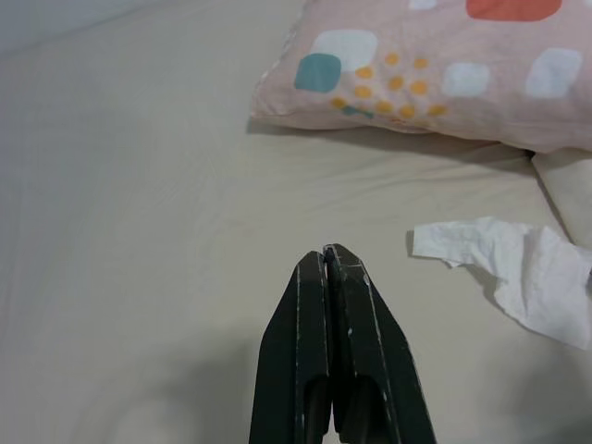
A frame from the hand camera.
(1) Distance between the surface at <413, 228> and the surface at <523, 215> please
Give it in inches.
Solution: It comes to 4.5 in.
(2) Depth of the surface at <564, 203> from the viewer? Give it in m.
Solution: 0.380 m from the camera.
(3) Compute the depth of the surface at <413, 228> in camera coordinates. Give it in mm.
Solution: 390 mm, roughly.
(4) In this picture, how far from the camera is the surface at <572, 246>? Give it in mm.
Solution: Around 355 mm.
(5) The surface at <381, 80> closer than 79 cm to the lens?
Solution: Yes.
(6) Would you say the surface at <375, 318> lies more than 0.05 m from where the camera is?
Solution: Yes.
